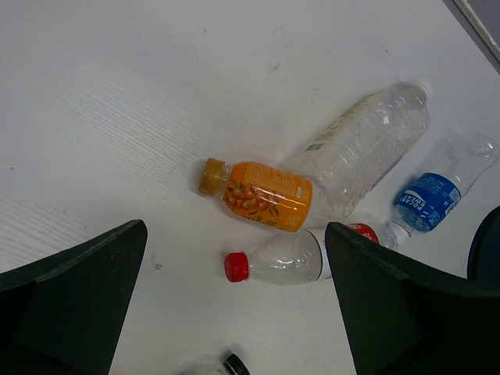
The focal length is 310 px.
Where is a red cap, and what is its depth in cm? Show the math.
Pixel: (237, 261)
Edge pixels: (234, 252), (238, 281)
Span in pixels = √((238 - 234)² + (281 - 252)²) = 29 px
Real span ≈ 3.0 cm
Distance from the camera = focal length · real span / span in pixels = 310 · 3.0 / 29 = 32.1 cm
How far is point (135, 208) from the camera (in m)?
0.321
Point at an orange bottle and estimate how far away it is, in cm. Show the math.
Pixel: (271, 197)
Edge pixels: (203, 174), (309, 209)
Span in pixels = √((309 - 203)² + (209 - 174)²) = 112 px
Real span ≈ 11.5 cm
Distance from the camera = focal length · real span / span in pixels = 310 · 11.5 / 112 = 31.8 cm
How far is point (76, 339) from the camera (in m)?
0.092
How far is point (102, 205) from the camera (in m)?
0.308
